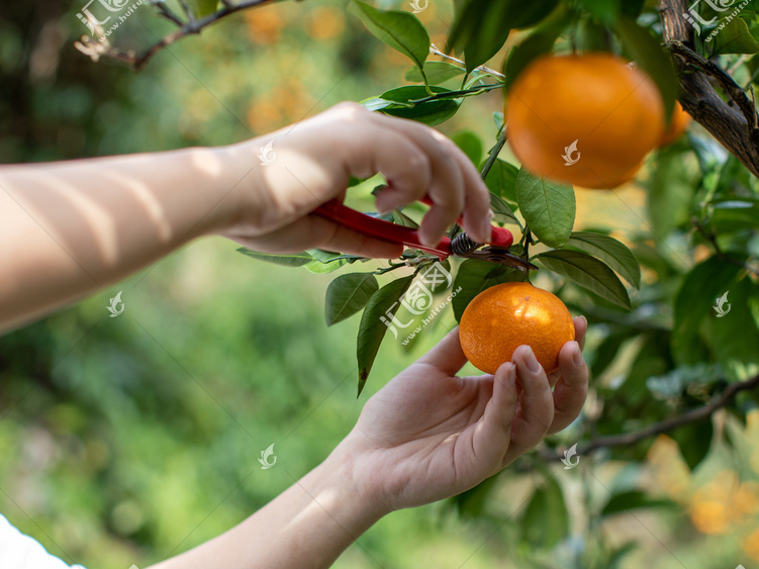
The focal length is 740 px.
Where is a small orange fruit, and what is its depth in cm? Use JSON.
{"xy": [584, 119], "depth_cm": 32.8}
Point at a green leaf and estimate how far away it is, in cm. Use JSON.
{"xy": [377, 324], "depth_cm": 47.3}
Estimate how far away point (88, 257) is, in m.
0.304
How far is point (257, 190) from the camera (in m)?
0.347
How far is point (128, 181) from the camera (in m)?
0.320
